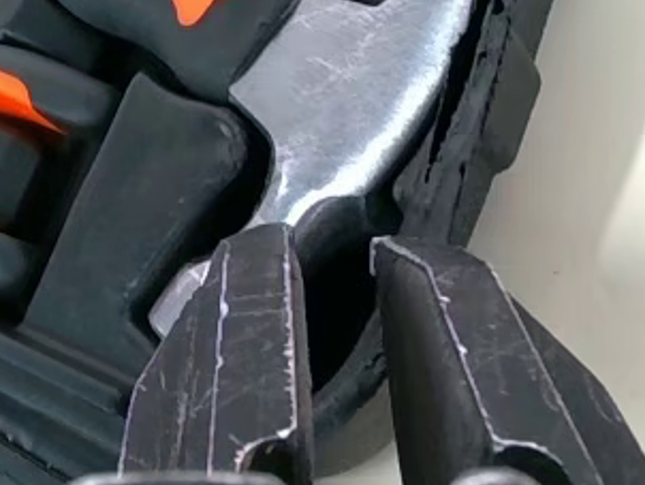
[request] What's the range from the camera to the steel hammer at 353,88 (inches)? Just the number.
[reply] 5.2
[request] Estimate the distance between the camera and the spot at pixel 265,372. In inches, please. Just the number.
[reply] 2.6
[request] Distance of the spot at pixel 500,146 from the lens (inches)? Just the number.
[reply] 4.9
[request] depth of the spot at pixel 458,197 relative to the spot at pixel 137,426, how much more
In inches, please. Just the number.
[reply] 1.9
